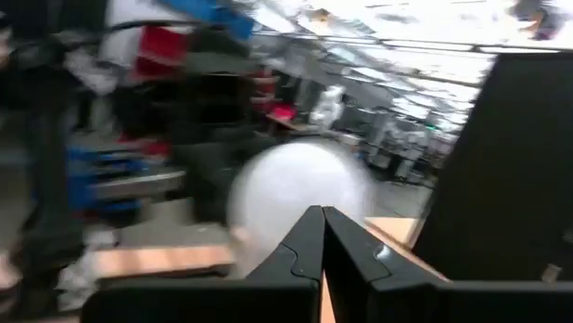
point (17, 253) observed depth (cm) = 42.1
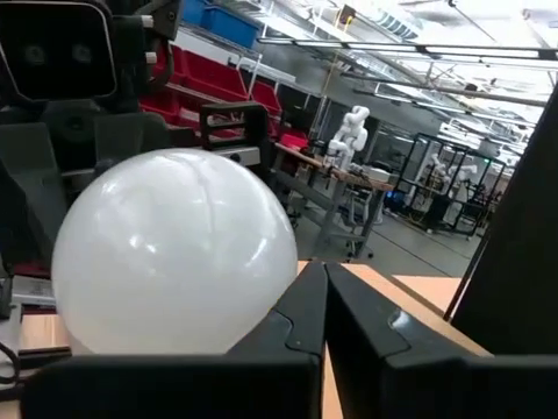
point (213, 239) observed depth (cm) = 9.6
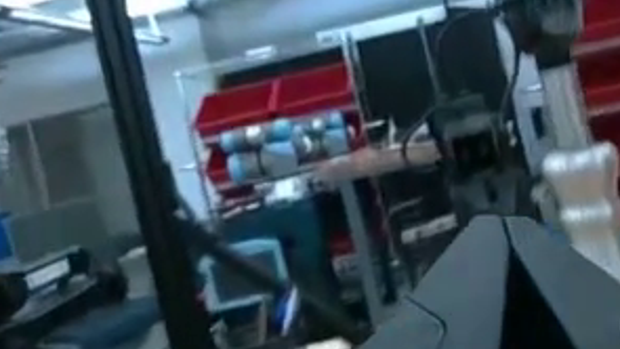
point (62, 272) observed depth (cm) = 100.8
